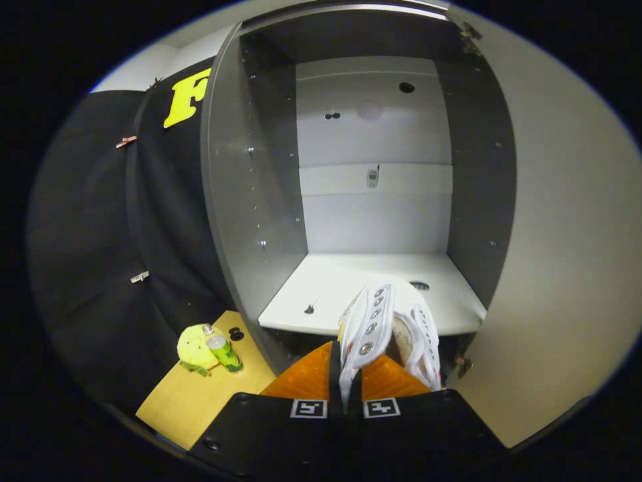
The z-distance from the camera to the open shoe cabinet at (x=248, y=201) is 30.0 cm.
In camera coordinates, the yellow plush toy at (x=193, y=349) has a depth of 46.8 cm.
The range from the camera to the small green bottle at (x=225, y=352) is 43.1 cm.
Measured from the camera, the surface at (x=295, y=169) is 47.2 cm away.
